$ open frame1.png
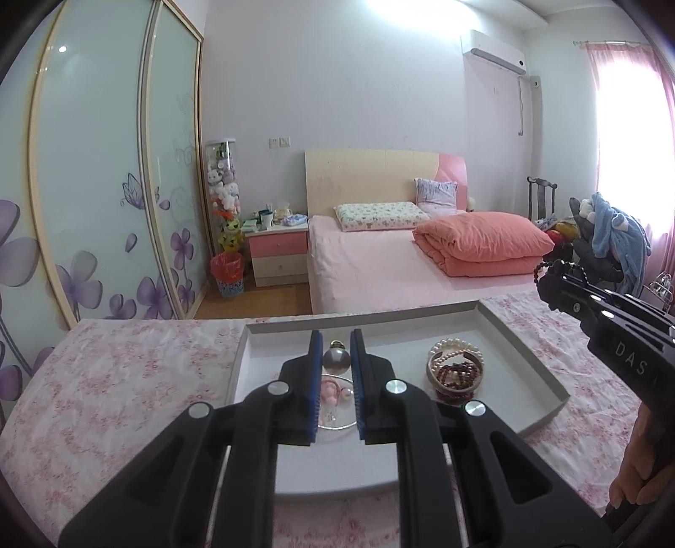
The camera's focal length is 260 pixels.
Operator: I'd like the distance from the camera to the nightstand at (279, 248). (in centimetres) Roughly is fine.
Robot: 189
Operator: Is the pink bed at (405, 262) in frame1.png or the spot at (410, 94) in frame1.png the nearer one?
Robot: pink bed at (405, 262) in frame1.png
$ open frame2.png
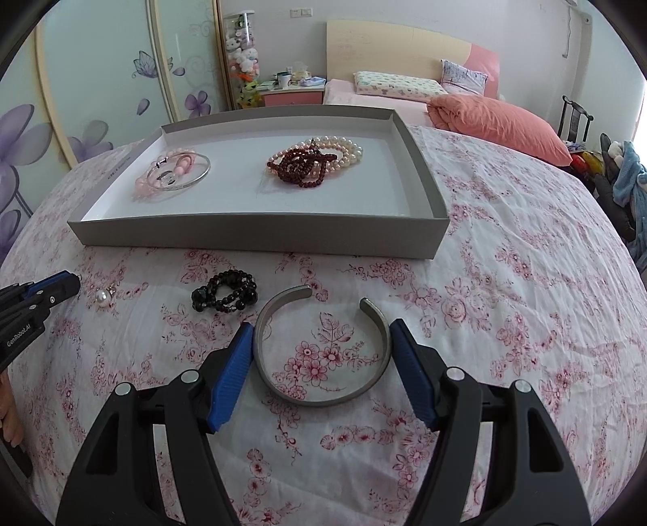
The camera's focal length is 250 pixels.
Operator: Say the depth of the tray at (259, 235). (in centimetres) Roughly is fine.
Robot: 14
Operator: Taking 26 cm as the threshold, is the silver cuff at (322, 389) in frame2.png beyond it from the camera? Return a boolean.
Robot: false
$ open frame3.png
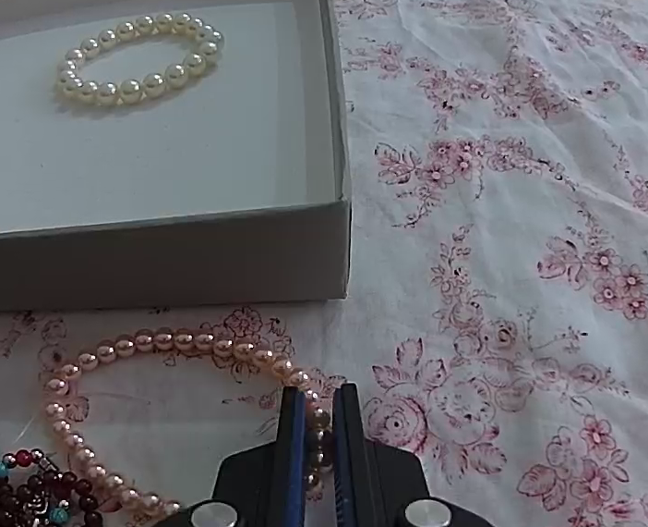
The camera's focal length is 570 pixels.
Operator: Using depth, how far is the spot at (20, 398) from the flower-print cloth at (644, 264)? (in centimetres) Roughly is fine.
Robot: 18
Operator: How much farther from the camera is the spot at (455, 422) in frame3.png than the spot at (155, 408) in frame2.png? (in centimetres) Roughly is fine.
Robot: 7
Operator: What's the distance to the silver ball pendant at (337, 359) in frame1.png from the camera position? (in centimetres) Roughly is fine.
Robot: 12
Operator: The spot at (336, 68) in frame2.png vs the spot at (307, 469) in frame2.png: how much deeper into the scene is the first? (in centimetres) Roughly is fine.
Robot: 146
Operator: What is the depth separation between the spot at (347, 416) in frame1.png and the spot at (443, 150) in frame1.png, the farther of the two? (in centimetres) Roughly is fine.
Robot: 186
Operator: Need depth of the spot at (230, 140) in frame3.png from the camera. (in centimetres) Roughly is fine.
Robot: 19
